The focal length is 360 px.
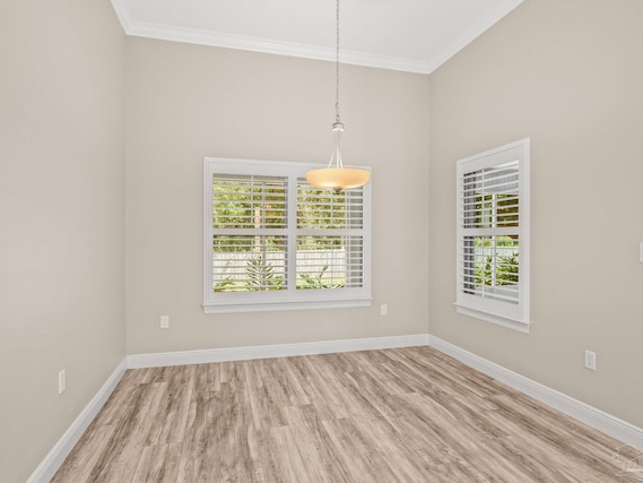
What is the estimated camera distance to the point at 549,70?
2745mm

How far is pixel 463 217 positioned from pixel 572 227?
3.80 feet

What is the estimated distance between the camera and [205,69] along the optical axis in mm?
3584

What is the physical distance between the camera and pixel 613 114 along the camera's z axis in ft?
7.61

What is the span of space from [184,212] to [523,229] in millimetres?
3011

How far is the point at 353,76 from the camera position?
4.02m

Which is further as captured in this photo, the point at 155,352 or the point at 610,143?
the point at 155,352

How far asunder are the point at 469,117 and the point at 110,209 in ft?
11.1

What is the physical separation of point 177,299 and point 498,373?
3.02 meters

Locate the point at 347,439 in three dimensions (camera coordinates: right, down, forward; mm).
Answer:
(159, 1223, 2256)

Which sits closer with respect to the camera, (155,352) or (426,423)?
(426,423)

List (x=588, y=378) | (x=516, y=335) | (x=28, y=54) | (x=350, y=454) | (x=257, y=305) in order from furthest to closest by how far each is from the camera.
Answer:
(x=257, y=305)
(x=516, y=335)
(x=588, y=378)
(x=350, y=454)
(x=28, y=54)

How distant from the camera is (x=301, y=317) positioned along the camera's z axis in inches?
152

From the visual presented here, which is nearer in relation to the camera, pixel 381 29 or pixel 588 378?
pixel 588 378

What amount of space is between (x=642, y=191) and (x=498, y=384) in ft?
6.03

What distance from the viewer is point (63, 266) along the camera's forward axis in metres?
2.05

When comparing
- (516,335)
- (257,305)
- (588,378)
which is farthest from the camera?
(257,305)

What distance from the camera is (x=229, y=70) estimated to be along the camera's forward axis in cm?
365

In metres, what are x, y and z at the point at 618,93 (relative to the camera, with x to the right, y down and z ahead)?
(1.83, -0.91, 2.29)

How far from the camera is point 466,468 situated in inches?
77.9

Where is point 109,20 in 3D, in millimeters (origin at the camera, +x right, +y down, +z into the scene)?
(-1716, -1777, 2902)

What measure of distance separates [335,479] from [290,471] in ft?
0.79

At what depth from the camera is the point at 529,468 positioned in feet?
6.49
